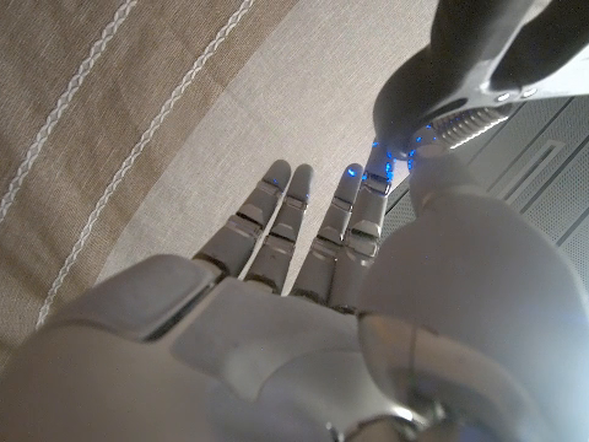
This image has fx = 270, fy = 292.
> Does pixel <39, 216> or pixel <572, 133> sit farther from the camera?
Pixel <572, 133>
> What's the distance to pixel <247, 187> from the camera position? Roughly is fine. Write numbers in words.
Six hundred twenty-one millimetres
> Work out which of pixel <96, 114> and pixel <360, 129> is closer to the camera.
Pixel <96, 114>
